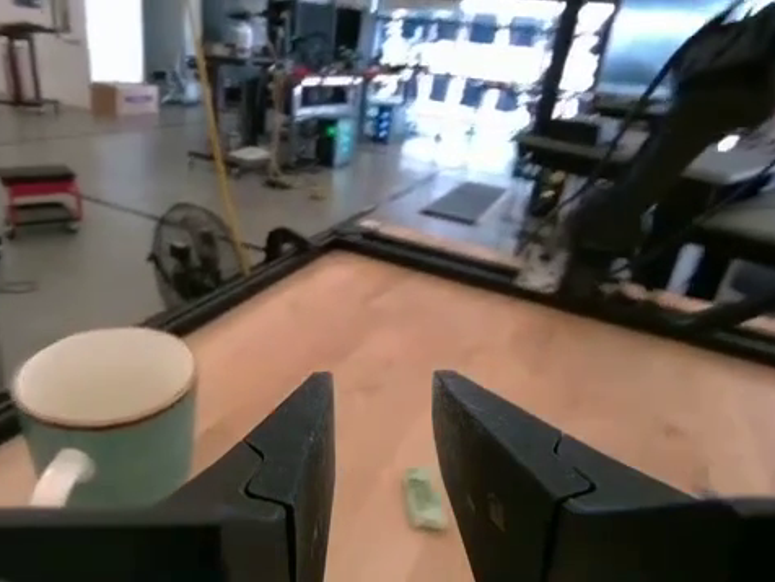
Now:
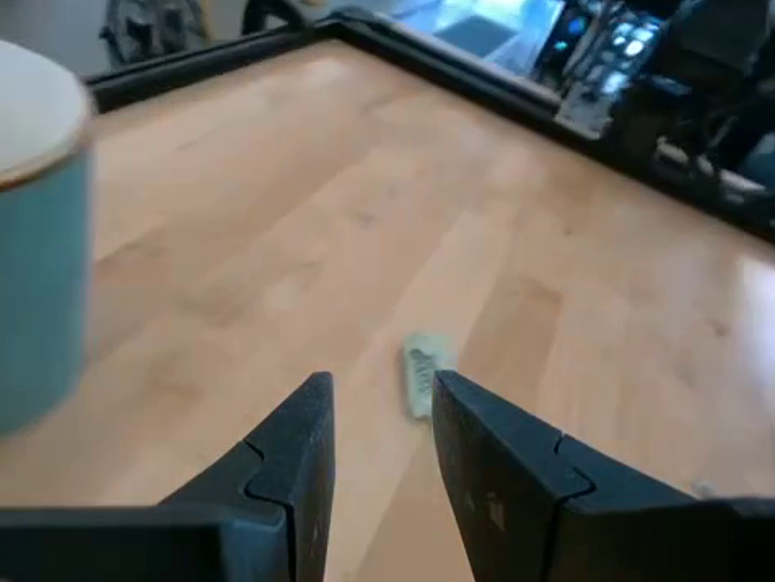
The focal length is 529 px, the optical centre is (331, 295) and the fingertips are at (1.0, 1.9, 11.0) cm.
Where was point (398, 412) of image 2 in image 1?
[403, 525]
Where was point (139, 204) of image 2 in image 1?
[210, 403]
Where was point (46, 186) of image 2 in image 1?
[176, 409]
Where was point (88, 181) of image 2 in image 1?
[194, 401]
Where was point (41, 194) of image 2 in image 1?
[173, 414]
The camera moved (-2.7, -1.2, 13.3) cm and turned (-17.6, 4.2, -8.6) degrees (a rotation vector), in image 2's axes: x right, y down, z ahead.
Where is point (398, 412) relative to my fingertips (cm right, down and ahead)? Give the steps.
Same point in image 1: (403, 525)
Lens distortion: small
Without the rotation = (403, 525) rotated by (17.6, -4.2, 8.6) degrees = (339, 354)
Parallax in x = 339 − 398 = -59 px
Pixels from centre = 339 − 331 = 8 px
Depth = (focal length × move right − pixels from centre × move ahead) ÷ parallax = (529 × (-2.7) − 8 × 13.3) ÷ (-59) = (-1428.3 − 106.4) ÷ (-59) = -1534.7 ÷ (-59) = 26.0 cm
Right of the camera = (x − centre x) × depth ÷ focal length = (398 − 331) × 26.0 ÷ 529 = 3.3 cm
Down from the camera = (y − centre y) × depth ÷ focal length = (412 − 295) × 26.0 ÷ 529 = 5.8 cm
Offset = (right, down, depth) − fingertips = (3.3, 5.8, 26.0) − (1.0, 1.9, 11.0) = (2.3, 3.9, 15.0) cm
Would closing now pinch that exact spot? no
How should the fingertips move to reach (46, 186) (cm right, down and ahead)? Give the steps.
Same point in image 1: (176, 409)
Lens distortion: small
Without the rotation = (176, 409) rotated by (17.6, -4.2, 8.6) degrees = (132, 218)
Parallax in x = 132 − 46 = 86 px
Pixels from centre = 132 − 331 = -199 px
Depth = (focal length × move right − pixels from centre × move ahead) ÷ parallax = (529 × (-2.7) − (-199) × 13.3) ÷ 86 = (-1428.3 − (-2646.7)) ÷ 86 = 1218.4 ÷ 86 = 14.2 cm
Right of the camera = (x − centre x) × depth ÷ focal length = (46 − 331) × 14.2 ÷ 529 = -7.7 cm
Down from the camera = (y − centre y) × depth ÷ focal length = (186 − 295) × 14.2 ÷ 529 = -2.9 cm
Offset = (right, down, depth) − fingertips = (-7.7, -2.9, 14.2) − (1.0, 1.9, 11.0) = (-8.7, -4.8, 3.2) cm
Would closing now pinch that exact spot? no
